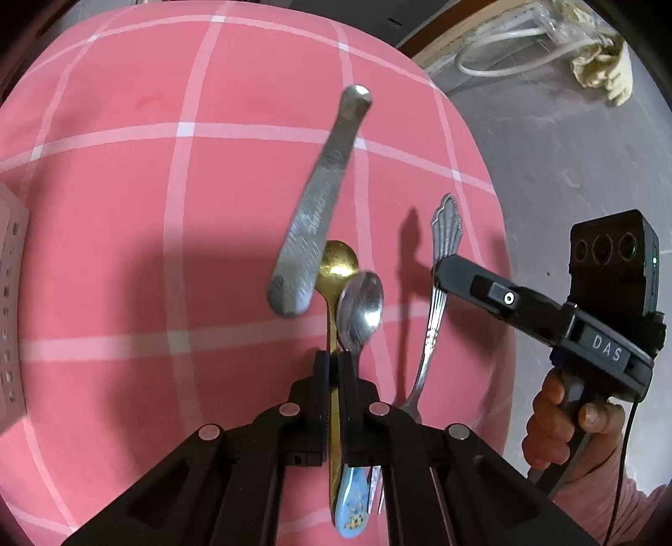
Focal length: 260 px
Question: Given 0.07 m, is the flat grey embossed metal handle at <319, 210> nearer the camera than that? Answer yes or no.
Answer: no

Question: Relative to the camera, is pixel <132, 422> nearer than the blue cartoon handle at <361, 307>? Answer yes or no.
Answer: yes

Question: Measure the straight-line distance from the ornate silver fork at <447, 229> to the blue cartoon handle at <361, 307>. Tell me briefly.
Answer: Close to 0.060 m.

Question: Looking at this photo, what's the depth of pixel <244, 467>? Answer in a sentence.
Answer: I'd estimate 0.052 m.

Question: What depth does the camera see the ornate silver fork at <447, 229> at? Tell me briefly.
Answer: About 0.122 m.

Question: Not the pixel distance, the real one: how far is pixel <420, 383> from pixel <206, 124>? Answer in a sentence.
Answer: It's about 0.178 m.

Question: Which is farther from the spot the photo was taken from, pixel <193, 160> or pixel <420, 383>? Answer in a sentence.
Answer: Pixel <420, 383> sits farther back.

